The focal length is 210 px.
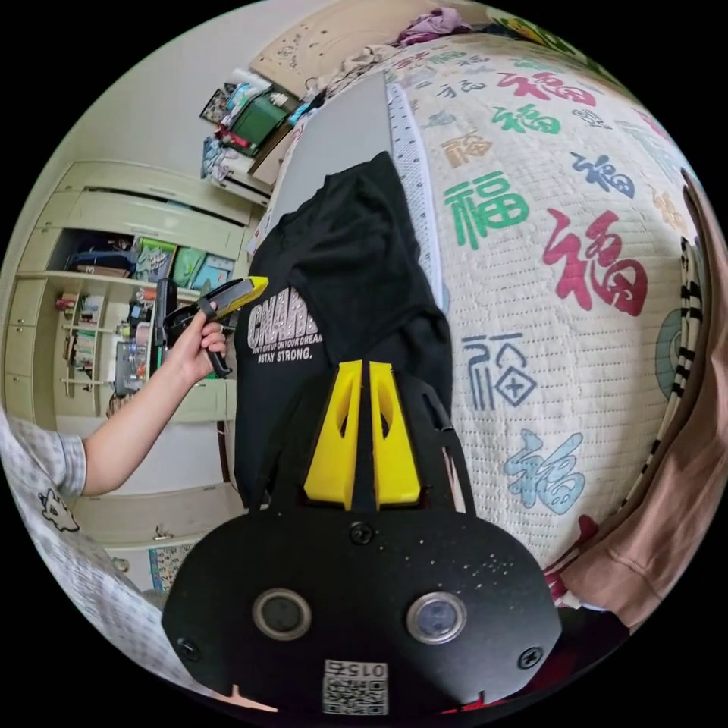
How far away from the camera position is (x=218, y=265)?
1.83 m

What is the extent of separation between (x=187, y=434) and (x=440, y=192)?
2910mm

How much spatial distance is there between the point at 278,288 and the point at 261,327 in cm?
10.5

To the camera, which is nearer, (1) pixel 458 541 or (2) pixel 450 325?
(1) pixel 458 541

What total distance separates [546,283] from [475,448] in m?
0.17

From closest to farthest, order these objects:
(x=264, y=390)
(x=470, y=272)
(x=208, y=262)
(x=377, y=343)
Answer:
1. (x=470, y=272)
2. (x=377, y=343)
3. (x=264, y=390)
4. (x=208, y=262)

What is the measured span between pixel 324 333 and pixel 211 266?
237.2 cm

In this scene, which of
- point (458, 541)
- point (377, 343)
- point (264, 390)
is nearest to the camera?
point (458, 541)

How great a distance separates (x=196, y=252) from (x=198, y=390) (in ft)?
4.59

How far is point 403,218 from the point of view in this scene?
22.8 cm

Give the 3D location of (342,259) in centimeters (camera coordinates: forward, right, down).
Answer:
(29.7, -3.2, -16.3)

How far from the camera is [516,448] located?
15.8cm

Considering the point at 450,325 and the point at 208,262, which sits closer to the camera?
the point at 450,325

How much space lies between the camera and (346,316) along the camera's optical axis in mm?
288

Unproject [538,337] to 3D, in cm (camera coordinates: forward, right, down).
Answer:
(15.2, 15.7, -2.8)

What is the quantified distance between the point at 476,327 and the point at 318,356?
223mm

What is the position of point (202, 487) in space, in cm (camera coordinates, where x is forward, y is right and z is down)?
(203.9, -209.7, 155.8)

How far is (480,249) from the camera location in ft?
0.61

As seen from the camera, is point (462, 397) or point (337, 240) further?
point (337, 240)

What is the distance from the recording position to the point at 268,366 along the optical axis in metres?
0.42

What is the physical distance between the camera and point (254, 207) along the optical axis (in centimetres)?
191.9

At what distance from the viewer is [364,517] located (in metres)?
0.05

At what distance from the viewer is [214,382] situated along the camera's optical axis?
180.2 centimetres
